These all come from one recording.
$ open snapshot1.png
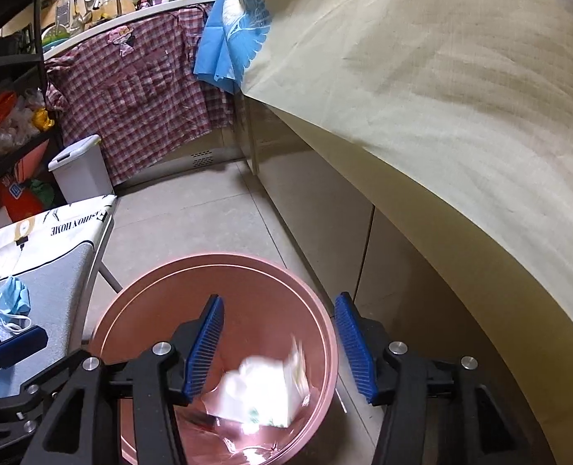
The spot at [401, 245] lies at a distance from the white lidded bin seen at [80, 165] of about 1027mm.
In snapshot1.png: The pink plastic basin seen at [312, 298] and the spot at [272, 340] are 137mm apart.
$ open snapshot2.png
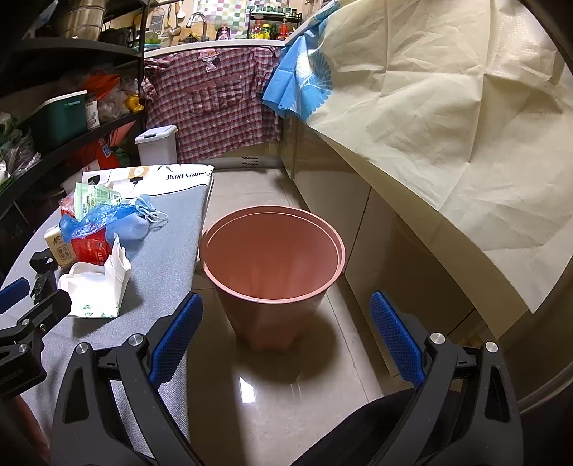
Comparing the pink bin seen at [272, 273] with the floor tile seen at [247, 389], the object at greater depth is the pink bin.
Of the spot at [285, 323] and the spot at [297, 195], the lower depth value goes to the spot at [285, 323].
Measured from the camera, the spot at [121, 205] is 250mm away.
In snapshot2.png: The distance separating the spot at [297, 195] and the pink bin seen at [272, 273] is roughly 640mm.
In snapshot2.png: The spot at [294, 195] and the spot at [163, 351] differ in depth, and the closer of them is the spot at [163, 351].
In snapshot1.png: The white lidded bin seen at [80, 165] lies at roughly 695mm from the camera.
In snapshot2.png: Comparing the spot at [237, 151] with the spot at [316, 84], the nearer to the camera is the spot at [316, 84].
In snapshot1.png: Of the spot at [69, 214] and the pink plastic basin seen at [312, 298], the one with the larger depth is the spot at [69, 214].
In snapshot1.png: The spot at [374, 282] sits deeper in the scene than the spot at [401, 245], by 64mm.
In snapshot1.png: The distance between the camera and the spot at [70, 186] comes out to 711mm.
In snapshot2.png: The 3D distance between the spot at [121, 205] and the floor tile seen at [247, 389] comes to 444mm.
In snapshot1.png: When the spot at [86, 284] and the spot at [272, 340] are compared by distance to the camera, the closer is the spot at [86, 284].
